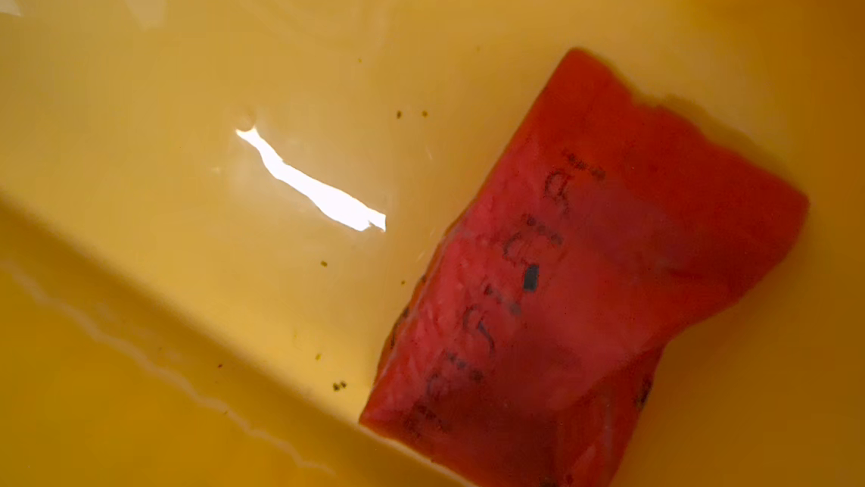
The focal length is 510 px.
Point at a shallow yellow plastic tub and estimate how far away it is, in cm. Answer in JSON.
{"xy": [60, 333], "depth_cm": 12.6}
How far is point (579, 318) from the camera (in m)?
0.09
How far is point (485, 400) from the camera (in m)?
0.10
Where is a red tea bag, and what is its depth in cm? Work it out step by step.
Position in the image: (620, 226)
Endpoints: (461, 475), (694, 127)
Size in pixels = √((694 − 461)² + (475 − 127)²) = 419 px
Real size ≈ 7.8 cm
Depth = focal length × real size / size in pixels = 510 × 7.8 / 419 = 9.5 cm
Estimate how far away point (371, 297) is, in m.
0.13
